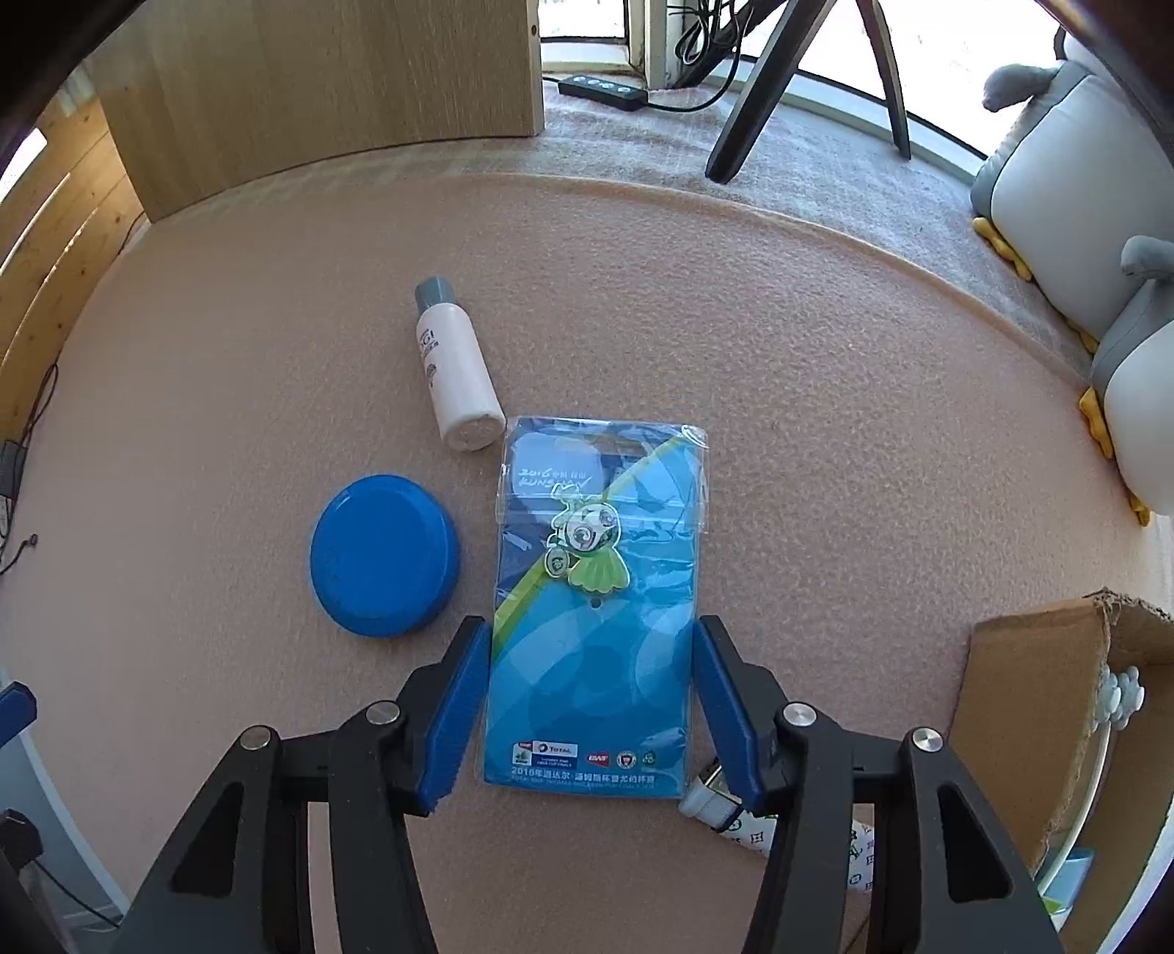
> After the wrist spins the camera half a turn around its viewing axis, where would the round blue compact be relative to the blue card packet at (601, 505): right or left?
Right
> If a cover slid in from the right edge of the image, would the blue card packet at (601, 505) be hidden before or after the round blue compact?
Before
